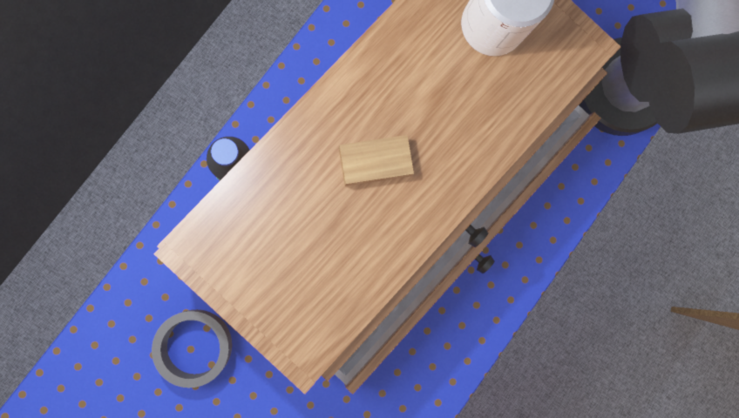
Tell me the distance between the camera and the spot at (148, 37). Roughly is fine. 158 centimetres
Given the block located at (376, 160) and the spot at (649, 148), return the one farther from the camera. The spot at (649, 148)
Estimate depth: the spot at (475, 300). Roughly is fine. 105 centimetres
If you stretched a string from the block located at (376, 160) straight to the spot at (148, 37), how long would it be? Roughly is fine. 97 centimetres
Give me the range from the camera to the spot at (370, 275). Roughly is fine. 81 centimetres
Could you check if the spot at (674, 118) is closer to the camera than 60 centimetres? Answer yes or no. No
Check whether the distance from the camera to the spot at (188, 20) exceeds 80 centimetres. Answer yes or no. Yes
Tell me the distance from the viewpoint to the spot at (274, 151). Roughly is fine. 82 centimetres
